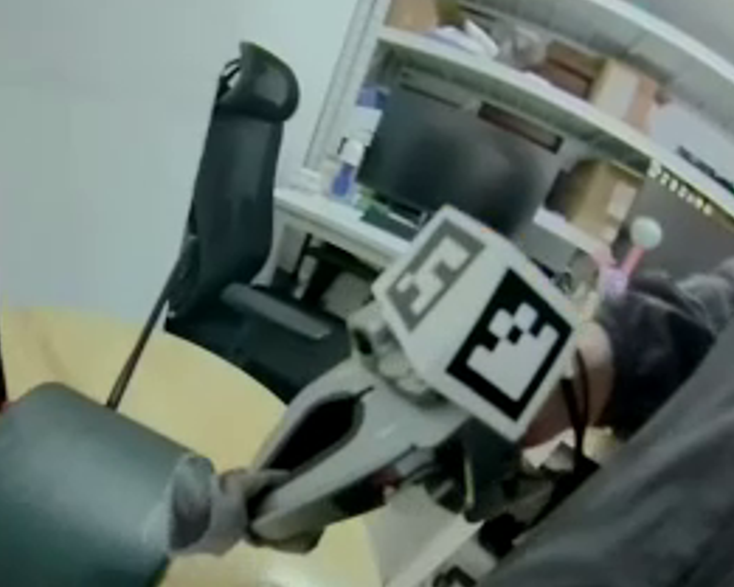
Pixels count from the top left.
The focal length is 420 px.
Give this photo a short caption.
Hand-held gripper in an office
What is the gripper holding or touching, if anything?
A grey piece attached to a dark green object
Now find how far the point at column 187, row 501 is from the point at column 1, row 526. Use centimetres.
12.4
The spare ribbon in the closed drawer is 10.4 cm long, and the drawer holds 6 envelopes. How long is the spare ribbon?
The spare ribbon is 10.4 cm long.
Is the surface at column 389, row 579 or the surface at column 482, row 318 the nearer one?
surface at column 482, row 318
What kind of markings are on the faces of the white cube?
Black-and-white square marker patterns
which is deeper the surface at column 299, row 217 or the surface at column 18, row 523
surface at column 299, row 217
